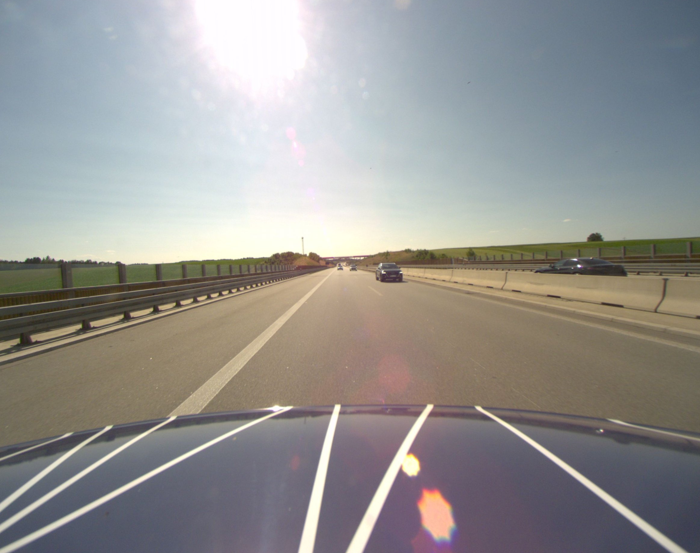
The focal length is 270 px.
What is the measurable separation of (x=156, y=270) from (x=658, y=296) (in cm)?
1631

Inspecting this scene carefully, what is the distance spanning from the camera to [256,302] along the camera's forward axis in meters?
12.7

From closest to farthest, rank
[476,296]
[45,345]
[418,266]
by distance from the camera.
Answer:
[45,345] < [476,296] < [418,266]

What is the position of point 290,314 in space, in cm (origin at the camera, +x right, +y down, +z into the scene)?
(-209, 130, 952)

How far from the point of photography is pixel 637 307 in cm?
729

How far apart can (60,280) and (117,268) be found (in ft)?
6.87

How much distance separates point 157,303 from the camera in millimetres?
9217

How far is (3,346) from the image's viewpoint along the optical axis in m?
5.75

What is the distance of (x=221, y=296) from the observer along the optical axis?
1468 cm

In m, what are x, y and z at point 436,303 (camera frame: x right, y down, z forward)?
(3.55, 1.12, 11.55)

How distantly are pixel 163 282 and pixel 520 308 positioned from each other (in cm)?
1429

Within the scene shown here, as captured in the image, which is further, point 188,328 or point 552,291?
point 552,291

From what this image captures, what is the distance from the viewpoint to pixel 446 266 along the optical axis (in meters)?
58.6

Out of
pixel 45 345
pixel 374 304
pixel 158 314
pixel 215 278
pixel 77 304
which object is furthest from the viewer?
pixel 215 278

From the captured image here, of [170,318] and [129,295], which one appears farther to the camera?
[129,295]

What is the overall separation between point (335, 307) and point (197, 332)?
5.08m

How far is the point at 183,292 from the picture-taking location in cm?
1109

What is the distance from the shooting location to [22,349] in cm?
544

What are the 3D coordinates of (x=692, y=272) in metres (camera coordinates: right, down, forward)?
(12.33, -0.15, 10.44)

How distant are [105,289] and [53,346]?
10.8 ft

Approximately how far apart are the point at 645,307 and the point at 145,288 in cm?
1577

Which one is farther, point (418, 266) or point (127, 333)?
point (418, 266)

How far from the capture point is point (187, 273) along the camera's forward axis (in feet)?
44.0
